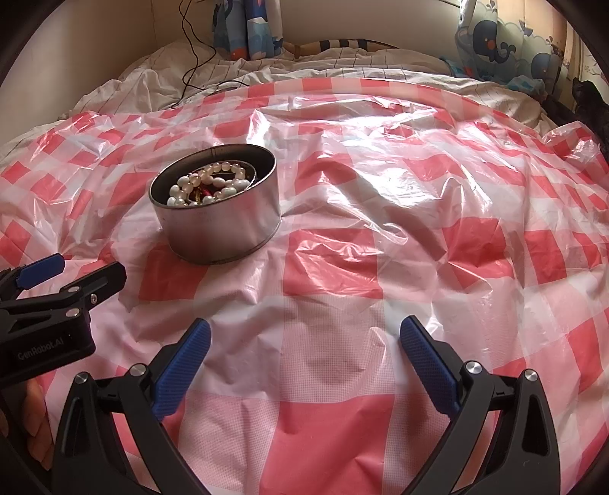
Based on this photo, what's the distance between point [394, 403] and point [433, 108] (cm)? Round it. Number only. 46
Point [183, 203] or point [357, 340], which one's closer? point [357, 340]
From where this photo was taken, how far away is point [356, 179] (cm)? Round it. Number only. 18
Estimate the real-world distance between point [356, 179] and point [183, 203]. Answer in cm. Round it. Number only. 14
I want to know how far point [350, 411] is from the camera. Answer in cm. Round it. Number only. 9
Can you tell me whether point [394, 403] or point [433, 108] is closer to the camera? point [394, 403]
